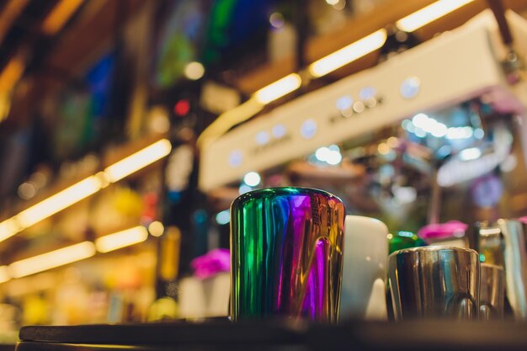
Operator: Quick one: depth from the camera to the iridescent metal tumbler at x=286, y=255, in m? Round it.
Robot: 0.61
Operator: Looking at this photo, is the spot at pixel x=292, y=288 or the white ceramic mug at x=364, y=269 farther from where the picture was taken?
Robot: white ceramic mug at x=364, y=269
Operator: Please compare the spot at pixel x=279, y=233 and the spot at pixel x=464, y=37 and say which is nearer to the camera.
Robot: spot at pixel x=279, y=233
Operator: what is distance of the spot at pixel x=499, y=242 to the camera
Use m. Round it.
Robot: 0.78
